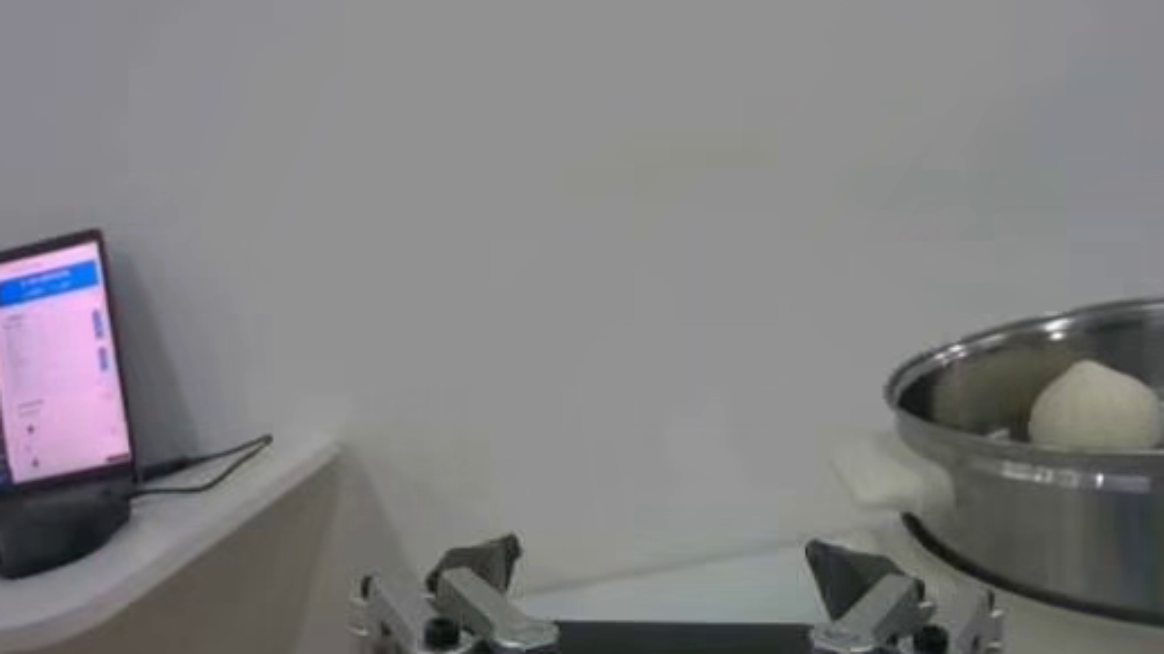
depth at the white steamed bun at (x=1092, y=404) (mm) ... 451
